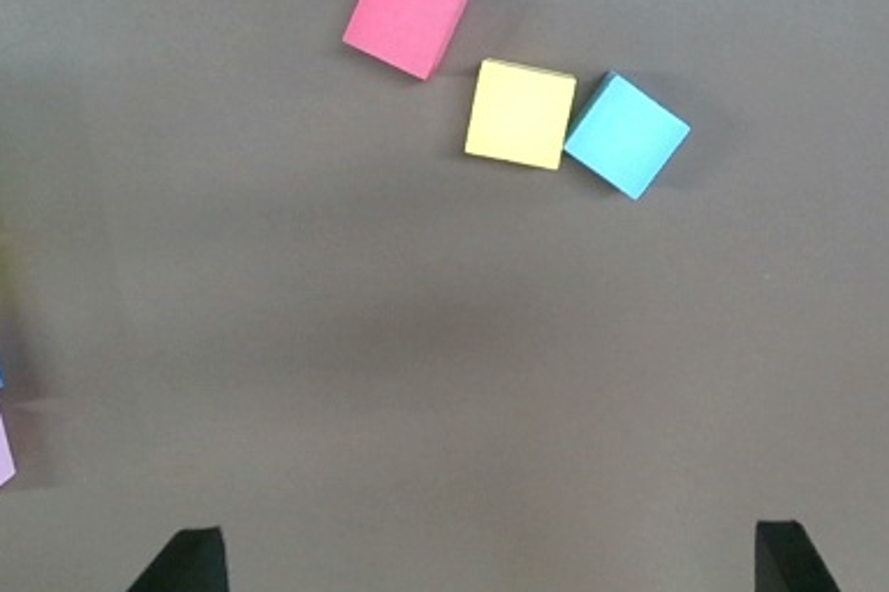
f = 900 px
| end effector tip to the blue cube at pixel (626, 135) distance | 0.44 m |
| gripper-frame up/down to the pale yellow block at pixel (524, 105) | up 0.08 m |
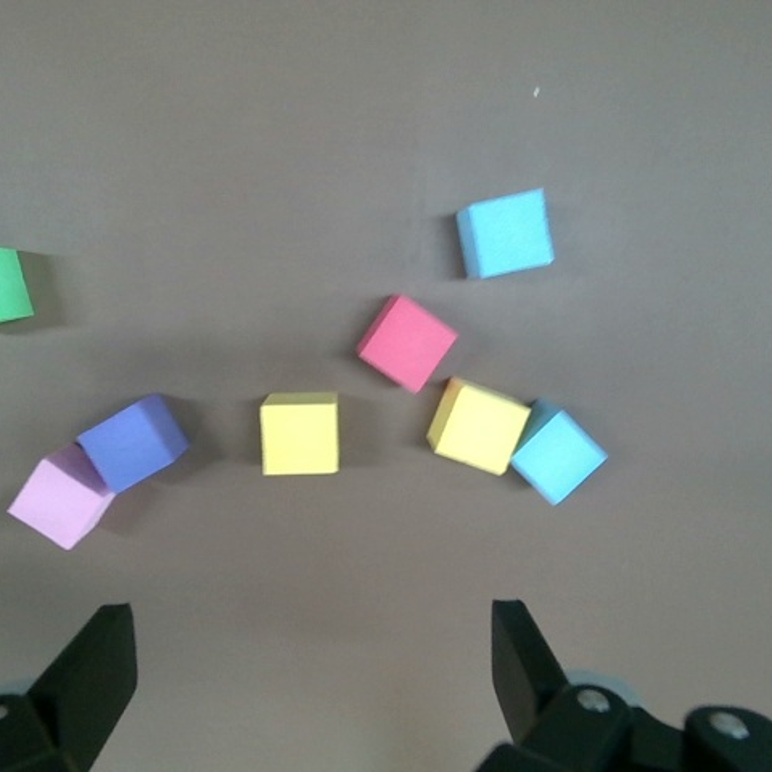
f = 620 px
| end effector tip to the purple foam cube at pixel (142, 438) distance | 0.40 m |
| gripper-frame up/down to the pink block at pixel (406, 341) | up 0.06 m |
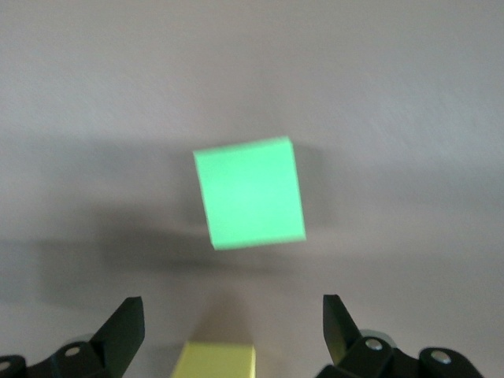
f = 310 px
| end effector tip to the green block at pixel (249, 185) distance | 0.07 m |
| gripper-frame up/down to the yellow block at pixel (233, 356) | down 0.09 m |
